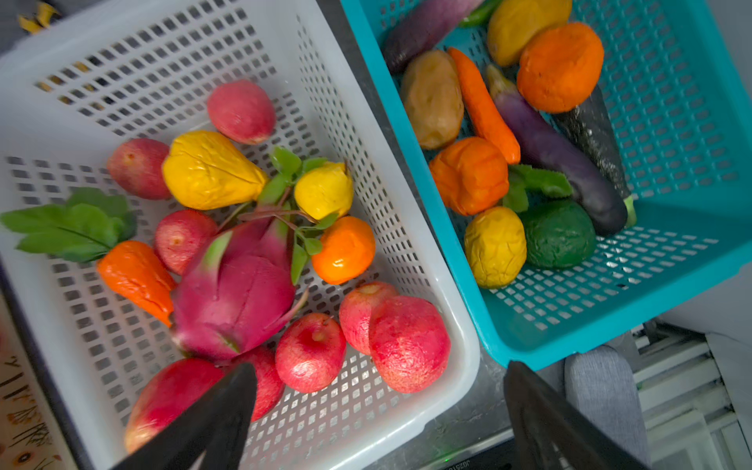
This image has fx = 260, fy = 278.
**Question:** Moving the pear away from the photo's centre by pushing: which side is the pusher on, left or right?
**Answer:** right

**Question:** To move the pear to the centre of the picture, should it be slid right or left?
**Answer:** right

